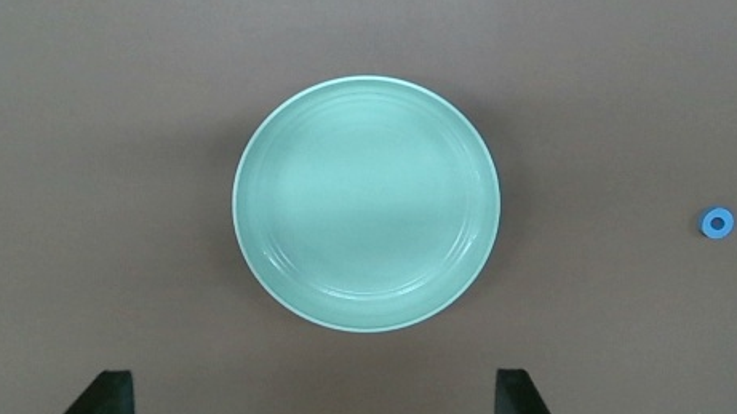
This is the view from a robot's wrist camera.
Point to the green plate, then give the depth in centimeters. (x=366, y=203), 47.9 centimetres
